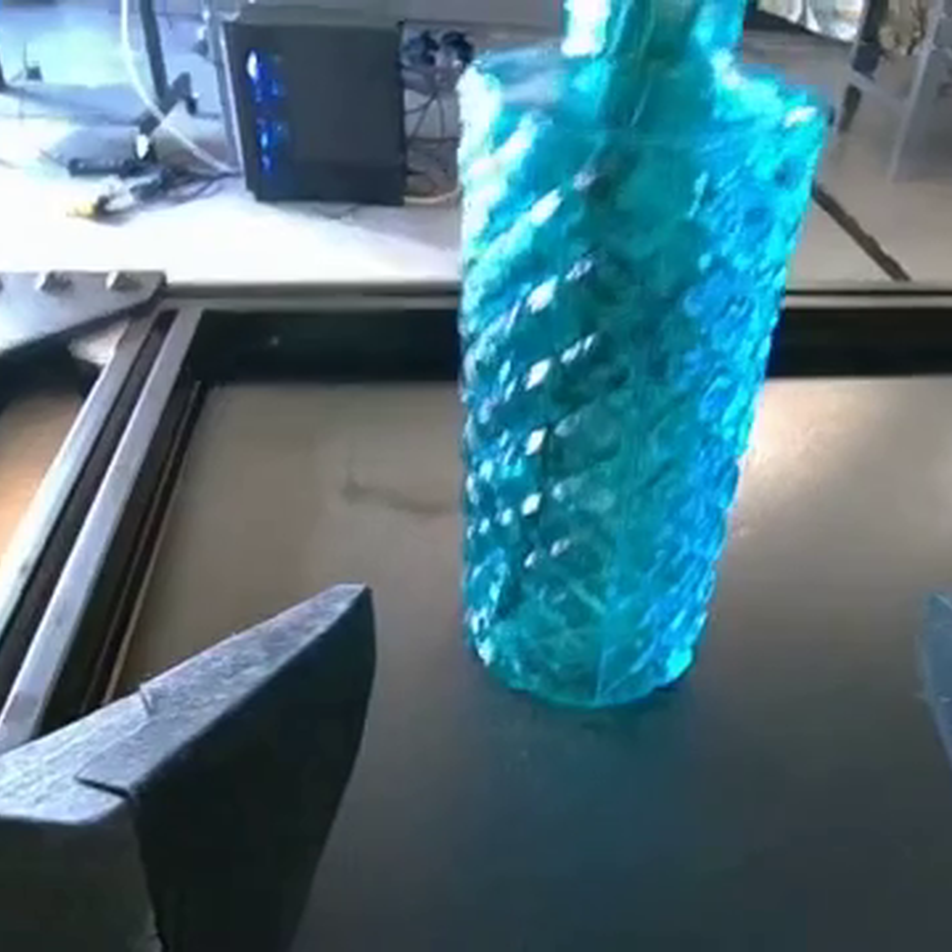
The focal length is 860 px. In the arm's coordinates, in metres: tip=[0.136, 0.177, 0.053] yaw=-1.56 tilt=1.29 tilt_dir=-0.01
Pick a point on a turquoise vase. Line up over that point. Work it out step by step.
Turquoise vase: at (622, 397)
Where the gripper would land: (610, 896)
Error right in the image ≈ -0.005 m
Error up in the image ≈ 0.035 m
Image right, in the arm's axes = (cos(yaw), sin(yaw)) = (cos(-1.56), sin(-1.56)) = (0.011, -1.000)
Image up, in the arm's axes = (-sin(yaw), cos(yaw)) = (1.000, 0.011)
Move = error right × image right + error up × image up = -0.005 × (0.011, -1.000) + 0.035 × (1.000, 0.011) = (0.035, 0.005) m
Goal = tip + move = (0.136, 0.177) + (0.035, 0.005) = (0.171, 0.182) m
Distance to move = √(0.035² + 0.005²) = 0.035 m
Lined up before the move (within 0.02 m)? 0.035 ≥ 0.02, so no
